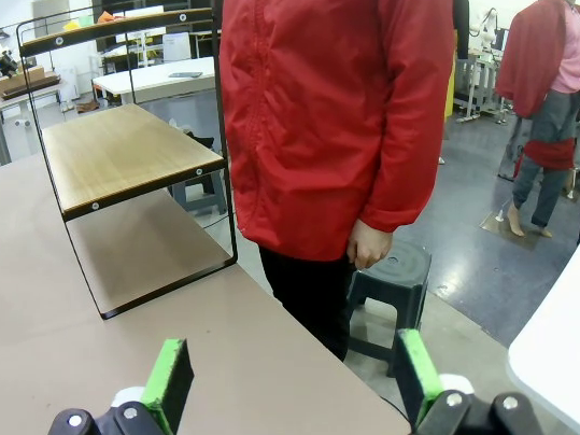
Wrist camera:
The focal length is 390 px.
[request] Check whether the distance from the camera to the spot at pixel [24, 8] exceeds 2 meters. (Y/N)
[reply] Y.
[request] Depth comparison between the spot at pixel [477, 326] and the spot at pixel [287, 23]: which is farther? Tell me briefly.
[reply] It's the spot at pixel [477, 326].
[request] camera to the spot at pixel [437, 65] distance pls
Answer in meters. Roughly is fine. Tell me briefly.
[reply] About 0.5 meters from the camera.
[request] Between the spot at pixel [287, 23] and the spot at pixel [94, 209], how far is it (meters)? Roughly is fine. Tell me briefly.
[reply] approx 0.3 meters
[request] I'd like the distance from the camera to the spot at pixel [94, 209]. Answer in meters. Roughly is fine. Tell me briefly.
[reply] I'd estimate 0.4 meters.
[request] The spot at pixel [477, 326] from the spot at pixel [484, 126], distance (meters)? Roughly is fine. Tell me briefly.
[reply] Estimated: 3.3 meters.
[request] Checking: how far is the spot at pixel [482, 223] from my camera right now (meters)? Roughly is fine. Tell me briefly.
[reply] 2.3 meters, roughly.
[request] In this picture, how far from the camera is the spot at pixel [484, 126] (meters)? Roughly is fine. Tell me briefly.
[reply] 4.1 meters from the camera.
